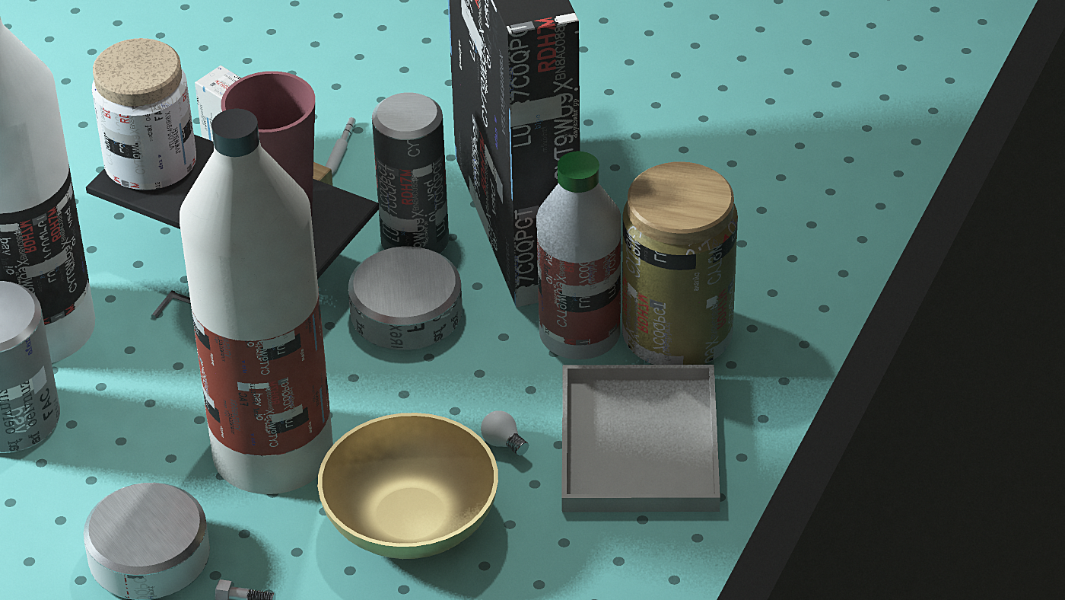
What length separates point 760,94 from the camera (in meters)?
2.37

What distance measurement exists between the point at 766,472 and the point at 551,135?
0.29m

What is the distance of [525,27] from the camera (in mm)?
2014

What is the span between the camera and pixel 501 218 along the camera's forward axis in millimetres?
2177

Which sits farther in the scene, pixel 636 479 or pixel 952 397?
pixel 636 479

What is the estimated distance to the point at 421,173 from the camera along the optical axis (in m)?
2.17

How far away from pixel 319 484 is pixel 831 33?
2.213 ft

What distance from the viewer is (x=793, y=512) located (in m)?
1.28

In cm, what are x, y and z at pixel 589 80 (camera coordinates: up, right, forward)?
(18.2, 4.8, 238.7)

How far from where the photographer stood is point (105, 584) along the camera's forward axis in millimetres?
1992

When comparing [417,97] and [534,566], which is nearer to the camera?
[534,566]

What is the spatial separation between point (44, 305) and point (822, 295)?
1.921 feet

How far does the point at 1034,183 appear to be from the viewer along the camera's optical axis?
1575mm

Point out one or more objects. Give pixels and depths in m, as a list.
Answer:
- plug (340, 146): 2.319 m
- bottle (579, 263): 2.086 m

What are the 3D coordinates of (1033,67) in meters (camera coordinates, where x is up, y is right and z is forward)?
(0.121, 0.261, 1.500)

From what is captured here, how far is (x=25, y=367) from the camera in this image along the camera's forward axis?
2.04 meters

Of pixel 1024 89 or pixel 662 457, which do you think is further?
pixel 662 457

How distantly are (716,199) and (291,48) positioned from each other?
50.7 centimetres
